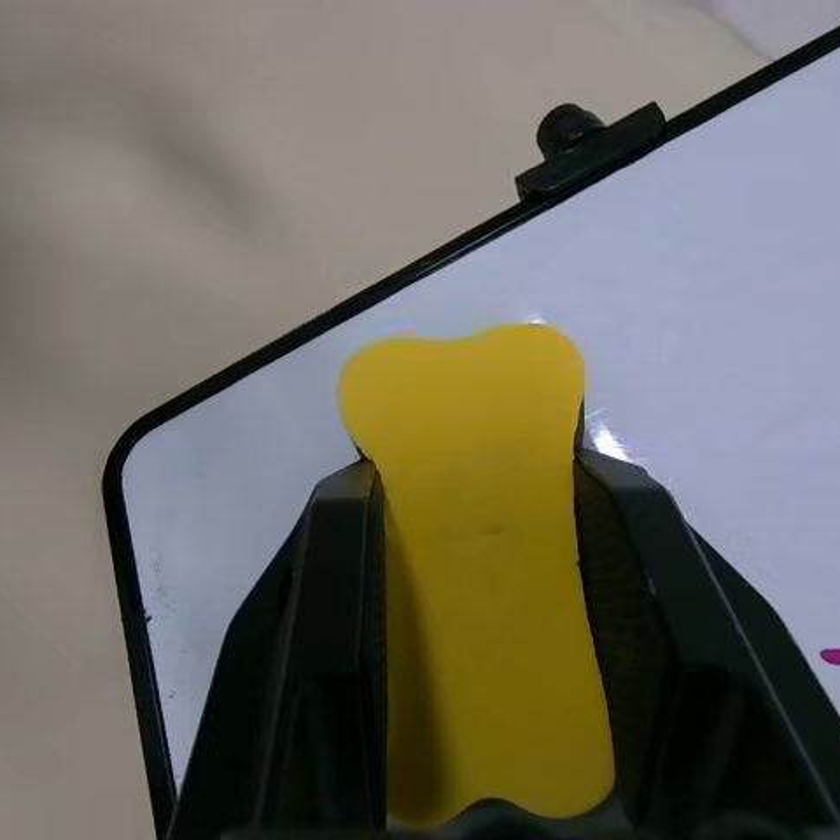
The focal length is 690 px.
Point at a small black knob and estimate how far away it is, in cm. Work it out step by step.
Position in the image: (566, 123)
Edge pixels: (537, 142), (589, 112)
Size in pixels = √((589 - 537)² + (142 - 112)²) = 60 px
Real size ≈ 1.2 cm
Distance from the camera = focal length · real size / size in pixels = 690 · 1.2 / 60 = 13.8 cm
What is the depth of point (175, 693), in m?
0.11
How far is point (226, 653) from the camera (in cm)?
6.6
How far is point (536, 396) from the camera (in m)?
0.10
